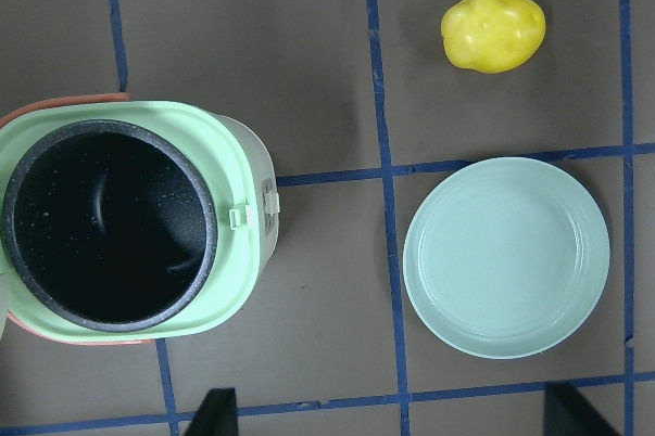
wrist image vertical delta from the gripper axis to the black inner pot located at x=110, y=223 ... 1.8 centimeters up
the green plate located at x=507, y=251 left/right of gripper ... right
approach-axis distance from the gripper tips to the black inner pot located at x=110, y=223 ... 28.3 centimeters
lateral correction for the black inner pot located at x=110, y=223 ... 22.2 centimeters to the left
